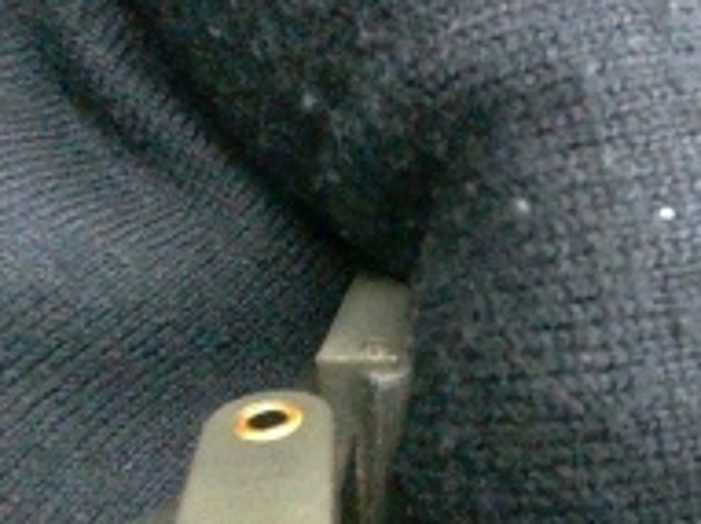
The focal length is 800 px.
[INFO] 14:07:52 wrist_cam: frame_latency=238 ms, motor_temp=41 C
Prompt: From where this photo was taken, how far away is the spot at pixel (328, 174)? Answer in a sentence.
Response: The camera is separated from the spot at pixel (328, 174) by 0.086m.

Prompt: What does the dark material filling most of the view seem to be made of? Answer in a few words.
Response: Knitted fabric

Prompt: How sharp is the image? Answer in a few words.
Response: Blurry and low resolution

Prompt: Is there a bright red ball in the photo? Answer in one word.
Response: No

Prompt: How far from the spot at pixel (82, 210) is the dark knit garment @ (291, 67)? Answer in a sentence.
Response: The actual distance between the dark knit garment @ (291, 67) and the spot at pixel (82, 210) is close to 0.032m.

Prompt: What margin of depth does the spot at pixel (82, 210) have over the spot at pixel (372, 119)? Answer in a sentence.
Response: Depth-wise, the spot at pixel (82, 210) exceeds the spot at pixel (372, 119) by 0.021m.

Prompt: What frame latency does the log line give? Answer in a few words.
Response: 238 ms

